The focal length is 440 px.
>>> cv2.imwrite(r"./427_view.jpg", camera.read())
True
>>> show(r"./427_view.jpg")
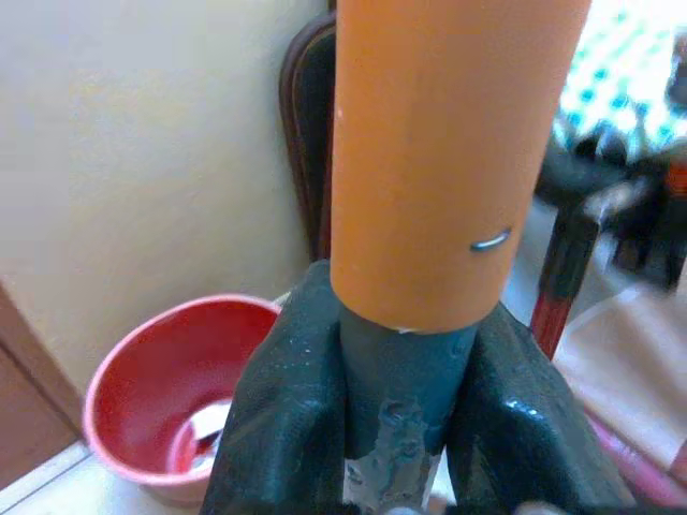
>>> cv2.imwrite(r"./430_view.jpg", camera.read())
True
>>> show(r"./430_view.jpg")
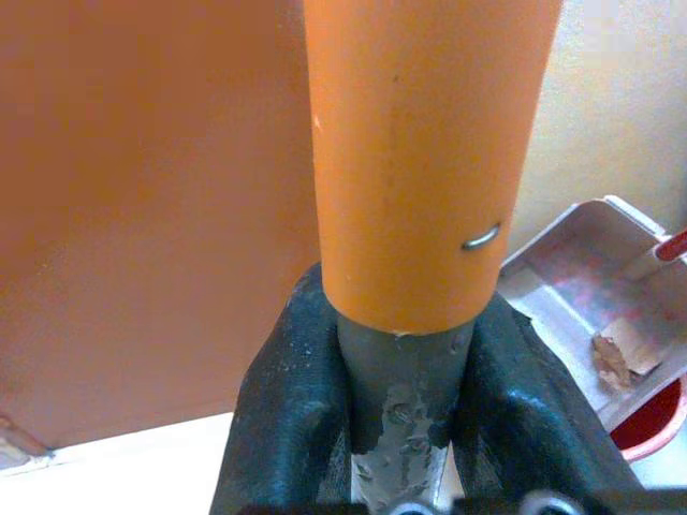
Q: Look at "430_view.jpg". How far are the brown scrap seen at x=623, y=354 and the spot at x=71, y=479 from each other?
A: 104.0cm
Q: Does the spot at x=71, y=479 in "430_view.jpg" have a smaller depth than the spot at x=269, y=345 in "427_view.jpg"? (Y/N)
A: N
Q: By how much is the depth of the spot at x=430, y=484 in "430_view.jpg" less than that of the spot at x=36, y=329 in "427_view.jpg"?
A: 54.7cm
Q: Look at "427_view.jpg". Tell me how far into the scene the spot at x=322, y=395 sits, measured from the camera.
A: 6.0cm
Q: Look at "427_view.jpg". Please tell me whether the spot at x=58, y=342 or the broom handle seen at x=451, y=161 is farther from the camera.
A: The spot at x=58, y=342
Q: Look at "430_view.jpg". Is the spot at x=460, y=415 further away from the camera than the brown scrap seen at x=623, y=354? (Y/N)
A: N
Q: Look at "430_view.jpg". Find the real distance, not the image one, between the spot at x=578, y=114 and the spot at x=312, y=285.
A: 68.2cm
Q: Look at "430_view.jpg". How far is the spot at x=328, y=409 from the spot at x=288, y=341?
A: 1.2cm
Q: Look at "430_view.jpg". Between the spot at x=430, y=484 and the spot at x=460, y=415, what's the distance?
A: 2.2cm
